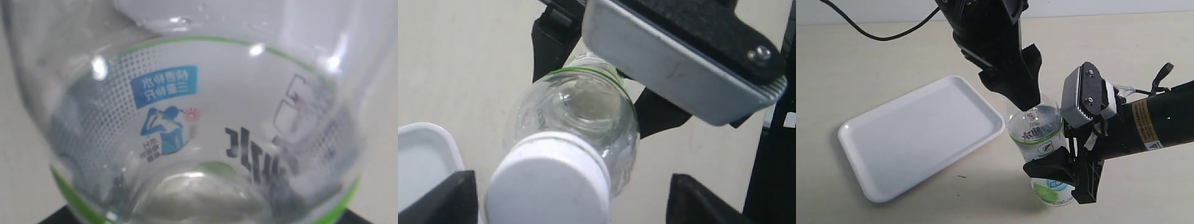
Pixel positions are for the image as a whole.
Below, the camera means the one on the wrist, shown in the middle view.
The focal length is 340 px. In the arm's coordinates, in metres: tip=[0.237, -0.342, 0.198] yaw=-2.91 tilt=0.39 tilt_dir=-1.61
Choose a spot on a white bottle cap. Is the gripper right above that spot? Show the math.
White bottle cap: at (548, 207)
Spot straight below the gripper: (577, 197)
Offset right in the picture ≈ -0.011 m
Offset up in the picture ≈ 0.002 m
Picture right, in the arm's axes = (cos(yaw), sin(yaw)) = (cos(-2.91), sin(-2.91)) = (-0.973, -0.230)
Picture up, in the arm's axes = (-sin(yaw), cos(yaw)) = (0.230, -0.973)
Move = offset right × picture right + offset up × picture up = -0.011 × (-0.973, -0.230) + 0.002 × (0.230, -0.973) = (0.011, 0.001) m
New position = tip + move = (0.237, -0.342) + (0.011, 0.001) = (0.248, -0.341) m
Length of the move = √(0.011² + 0.001²) = 0.011 m
Lined up (within 0.02 m)? 0.011 < 0.02, so yes
